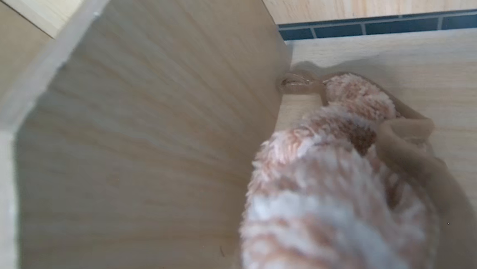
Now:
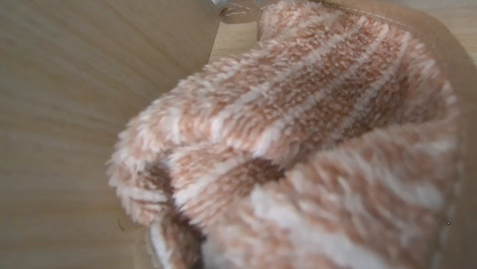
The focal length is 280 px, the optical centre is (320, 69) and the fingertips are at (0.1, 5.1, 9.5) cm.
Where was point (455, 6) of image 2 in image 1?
out of view
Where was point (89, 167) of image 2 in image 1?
[206, 199]
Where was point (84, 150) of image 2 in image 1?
[205, 184]
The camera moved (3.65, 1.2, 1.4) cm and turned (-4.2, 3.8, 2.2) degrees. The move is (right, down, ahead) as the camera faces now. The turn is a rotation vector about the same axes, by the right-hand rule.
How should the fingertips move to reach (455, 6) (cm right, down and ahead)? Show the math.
Same point in image 1: out of view, so can't triangulate
Depth by eye ≈ 14.6 cm
Right of the camera ≈ 7.0 cm
Down from the camera ≈ -3.1 cm
Offset = (right, down, depth) − fingertips = (7.0, -3.1, 14.6) − (0.1, 5.1, 9.5) = (6.9, -8.2, 5.1) cm
Would closing now pinch that exact spot? no
